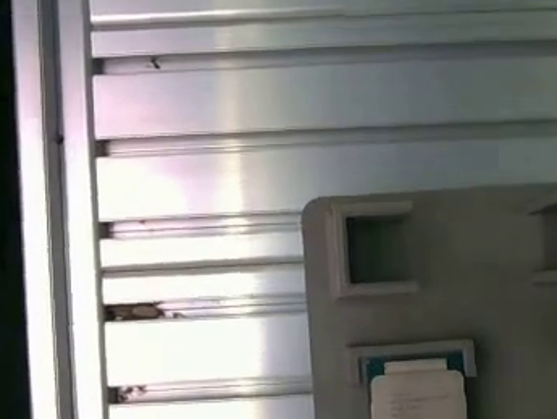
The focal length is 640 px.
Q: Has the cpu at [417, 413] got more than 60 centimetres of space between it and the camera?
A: no
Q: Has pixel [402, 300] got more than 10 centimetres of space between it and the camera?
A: yes
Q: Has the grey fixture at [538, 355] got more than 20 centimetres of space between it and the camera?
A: yes
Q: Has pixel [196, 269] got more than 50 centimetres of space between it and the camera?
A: no
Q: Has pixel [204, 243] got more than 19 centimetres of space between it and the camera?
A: yes
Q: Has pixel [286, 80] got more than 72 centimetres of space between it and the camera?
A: no
